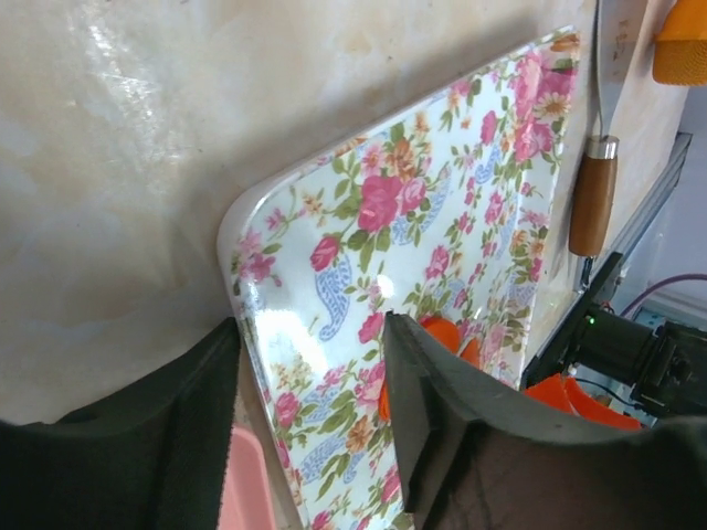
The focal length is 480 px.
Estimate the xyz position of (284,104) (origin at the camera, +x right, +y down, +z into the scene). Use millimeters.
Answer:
(-20, -47, 137)

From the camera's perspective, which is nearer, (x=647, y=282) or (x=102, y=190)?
(x=102, y=190)

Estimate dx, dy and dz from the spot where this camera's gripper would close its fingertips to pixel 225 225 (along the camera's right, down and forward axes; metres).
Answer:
(-0.026, -0.031, -0.014)

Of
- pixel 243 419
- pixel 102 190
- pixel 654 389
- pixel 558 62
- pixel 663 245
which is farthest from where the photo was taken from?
pixel 663 245

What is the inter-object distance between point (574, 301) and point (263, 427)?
1.346ft

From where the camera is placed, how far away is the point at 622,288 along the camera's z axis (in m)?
0.646

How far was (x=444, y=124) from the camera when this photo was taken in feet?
0.657

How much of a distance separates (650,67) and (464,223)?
0.894 ft

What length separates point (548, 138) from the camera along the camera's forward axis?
0.272 metres

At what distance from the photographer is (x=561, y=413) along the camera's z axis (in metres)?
0.085

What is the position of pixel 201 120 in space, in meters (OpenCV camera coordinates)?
(-0.039, -0.037, 0.119)

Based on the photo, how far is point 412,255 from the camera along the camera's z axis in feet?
0.714

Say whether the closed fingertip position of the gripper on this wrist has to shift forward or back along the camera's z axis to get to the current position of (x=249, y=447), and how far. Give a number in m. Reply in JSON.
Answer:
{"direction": "forward", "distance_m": 0.021}

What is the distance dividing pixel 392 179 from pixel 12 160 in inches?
5.05

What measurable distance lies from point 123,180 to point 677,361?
48.7 centimetres

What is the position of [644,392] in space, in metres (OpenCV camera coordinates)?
(0.265, 0.117, 0.453)

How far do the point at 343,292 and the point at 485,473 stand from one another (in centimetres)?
12.2

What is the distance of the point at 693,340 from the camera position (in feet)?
1.445

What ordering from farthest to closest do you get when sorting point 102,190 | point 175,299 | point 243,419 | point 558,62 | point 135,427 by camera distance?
point 558,62
point 243,419
point 175,299
point 102,190
point 135,427

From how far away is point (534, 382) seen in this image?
18.59 inches

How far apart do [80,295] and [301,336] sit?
8.4 centimetres

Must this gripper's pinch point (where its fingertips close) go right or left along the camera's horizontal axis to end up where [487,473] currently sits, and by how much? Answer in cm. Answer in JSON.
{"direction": "right", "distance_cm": 3.0}

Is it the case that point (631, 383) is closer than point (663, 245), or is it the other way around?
point (631, 383)

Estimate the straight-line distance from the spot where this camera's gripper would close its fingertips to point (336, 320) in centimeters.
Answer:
4.3

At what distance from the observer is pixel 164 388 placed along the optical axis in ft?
0.287

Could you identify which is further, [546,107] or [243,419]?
[546,107]

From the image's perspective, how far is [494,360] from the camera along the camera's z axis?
14.45 inches
